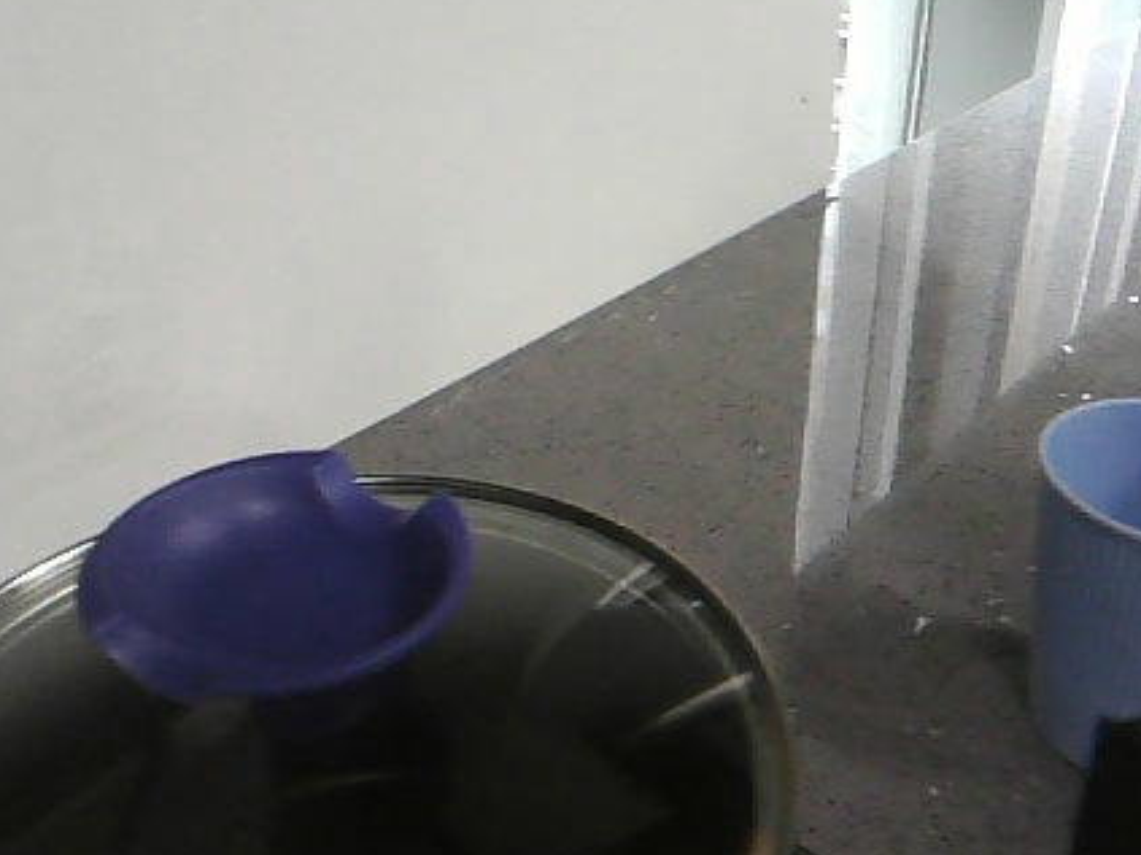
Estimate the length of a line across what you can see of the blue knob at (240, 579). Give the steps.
Actual size ≈ 6.3 cm
Edges: (76, 603), (471, 547)
Size in pixels = sqrt((471 - 76)^2 + (603 - 547)^2) = 399 px
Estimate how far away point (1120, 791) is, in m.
0.092
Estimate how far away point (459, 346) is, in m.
0.623
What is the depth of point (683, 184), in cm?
71.1
